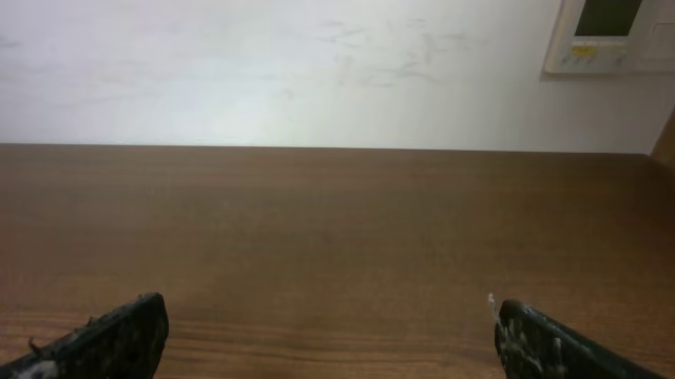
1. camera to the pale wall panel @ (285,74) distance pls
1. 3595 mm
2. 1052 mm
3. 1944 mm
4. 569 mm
4.
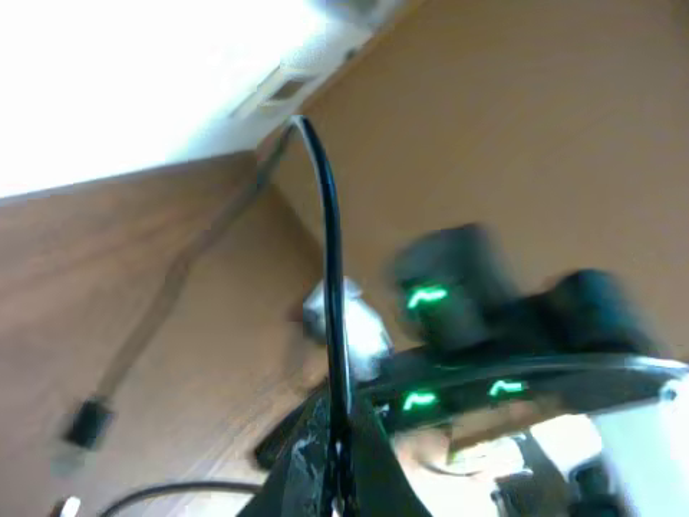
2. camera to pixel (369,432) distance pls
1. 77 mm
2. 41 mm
1.
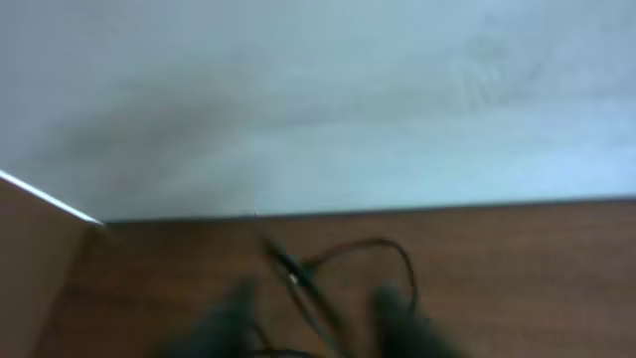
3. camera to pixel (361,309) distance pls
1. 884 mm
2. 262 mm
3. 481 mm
2.
